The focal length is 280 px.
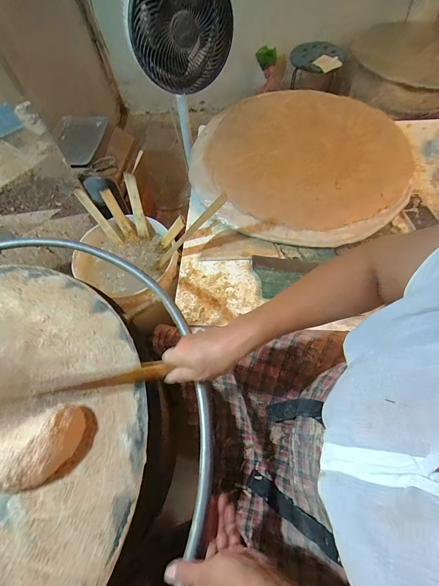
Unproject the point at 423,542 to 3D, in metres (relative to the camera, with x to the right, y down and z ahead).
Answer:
(0.144, 0.176, 0.201)

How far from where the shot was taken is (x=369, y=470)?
0.818 ft

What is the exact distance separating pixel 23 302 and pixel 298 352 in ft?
1.700

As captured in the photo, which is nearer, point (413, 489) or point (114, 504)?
point (413, 489)

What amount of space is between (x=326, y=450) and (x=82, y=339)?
405 millimetres

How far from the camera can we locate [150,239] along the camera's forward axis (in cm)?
87.4

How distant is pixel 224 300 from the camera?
2.394ft

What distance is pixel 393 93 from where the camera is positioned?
4.638 feet

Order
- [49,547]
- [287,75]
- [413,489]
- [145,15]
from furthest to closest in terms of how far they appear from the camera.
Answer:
1. [287,75]
2. [145,15]
3. [49,547]
4. [413,489]

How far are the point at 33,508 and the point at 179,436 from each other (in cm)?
60.5

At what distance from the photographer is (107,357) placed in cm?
47.3

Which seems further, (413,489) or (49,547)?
(49,547)

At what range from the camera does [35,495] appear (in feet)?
1.269

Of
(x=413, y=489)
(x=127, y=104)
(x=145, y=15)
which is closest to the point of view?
(x=413, y=489)

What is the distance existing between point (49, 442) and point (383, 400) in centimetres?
40.1

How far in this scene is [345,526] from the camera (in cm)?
24.5

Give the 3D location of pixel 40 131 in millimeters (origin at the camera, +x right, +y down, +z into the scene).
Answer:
(-465, -421, 742)

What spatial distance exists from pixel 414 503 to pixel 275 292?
526 mm

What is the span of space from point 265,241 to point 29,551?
73.7 centimetres

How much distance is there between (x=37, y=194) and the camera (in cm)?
82.9

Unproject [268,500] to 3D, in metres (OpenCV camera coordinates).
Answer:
(0.087, 0.364, 0.499)

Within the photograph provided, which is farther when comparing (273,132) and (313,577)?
(273,132)

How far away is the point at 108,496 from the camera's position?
0.383m
